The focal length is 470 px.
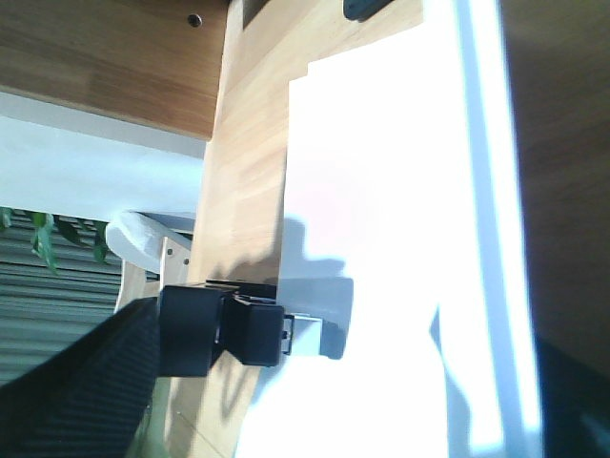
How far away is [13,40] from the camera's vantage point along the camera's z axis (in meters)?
0.388

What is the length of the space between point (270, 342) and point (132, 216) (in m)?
0.759

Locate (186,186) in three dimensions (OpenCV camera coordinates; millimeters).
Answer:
(-161, -39, 640)

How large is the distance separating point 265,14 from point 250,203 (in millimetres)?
171

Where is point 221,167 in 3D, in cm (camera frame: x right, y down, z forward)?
(-7.6, -4.4, 43.3)

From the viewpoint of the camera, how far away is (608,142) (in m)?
0.130

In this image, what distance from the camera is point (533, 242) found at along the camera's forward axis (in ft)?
0.476

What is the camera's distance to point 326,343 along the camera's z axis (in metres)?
0.203

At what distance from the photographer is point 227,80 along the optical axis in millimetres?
459

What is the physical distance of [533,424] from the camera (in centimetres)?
8.4

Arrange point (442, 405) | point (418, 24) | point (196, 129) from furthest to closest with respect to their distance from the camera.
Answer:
point (196, 129)
point (418, 24)
point (442, 405)

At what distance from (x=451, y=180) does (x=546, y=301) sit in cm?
7.8

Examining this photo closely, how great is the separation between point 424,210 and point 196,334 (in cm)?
9.9

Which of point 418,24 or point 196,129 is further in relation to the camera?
point 196,129

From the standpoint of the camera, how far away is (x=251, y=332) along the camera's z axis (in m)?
0.169

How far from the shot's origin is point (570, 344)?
129 millimetres

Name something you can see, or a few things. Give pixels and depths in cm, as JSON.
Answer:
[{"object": "stapler", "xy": [249, 334], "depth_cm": 16.9}]

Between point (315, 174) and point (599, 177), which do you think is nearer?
point (599, 177)
